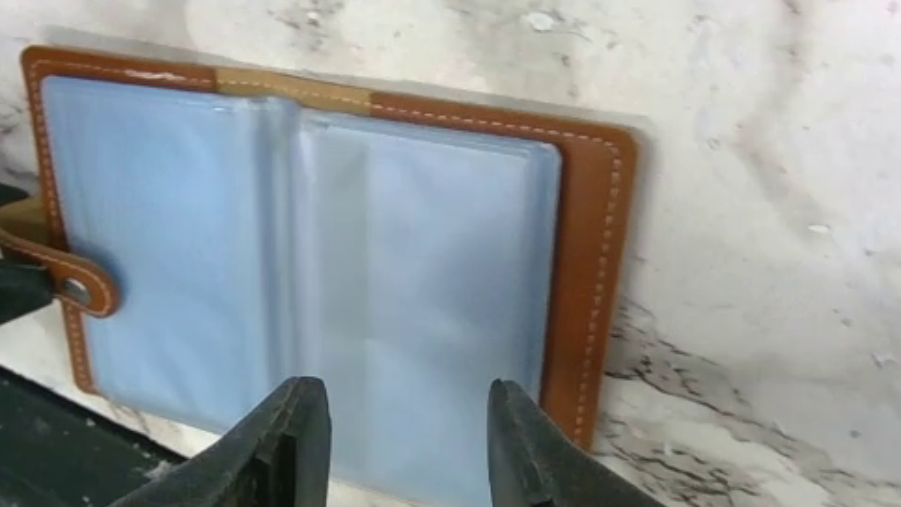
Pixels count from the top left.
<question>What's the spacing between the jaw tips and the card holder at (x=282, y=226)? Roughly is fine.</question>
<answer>6 centimetres</answer>
